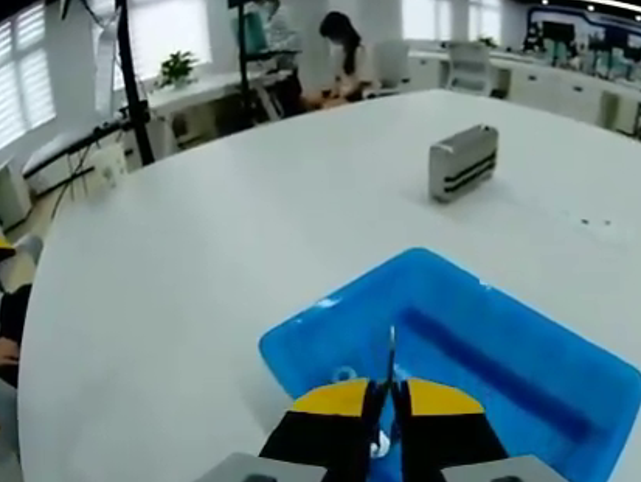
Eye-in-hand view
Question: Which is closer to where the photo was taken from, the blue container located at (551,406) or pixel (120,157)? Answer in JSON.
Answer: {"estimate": "blue container located at (551,406)"}

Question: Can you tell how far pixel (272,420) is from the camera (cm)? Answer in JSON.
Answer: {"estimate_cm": 17.6}

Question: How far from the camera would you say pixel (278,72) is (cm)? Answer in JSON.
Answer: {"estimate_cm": 210.6}

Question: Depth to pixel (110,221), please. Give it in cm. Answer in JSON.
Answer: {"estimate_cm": 43.1}

